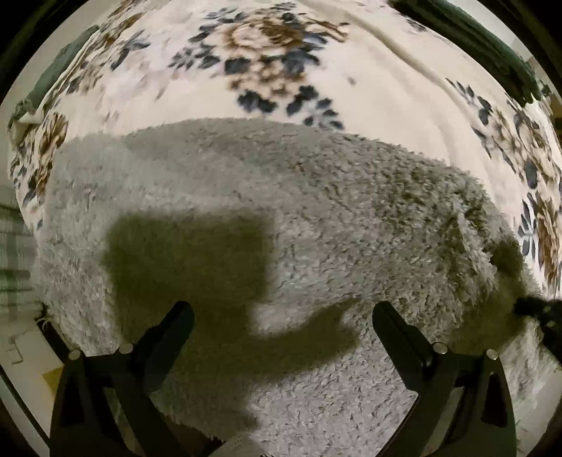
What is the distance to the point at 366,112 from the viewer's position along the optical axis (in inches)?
4.88
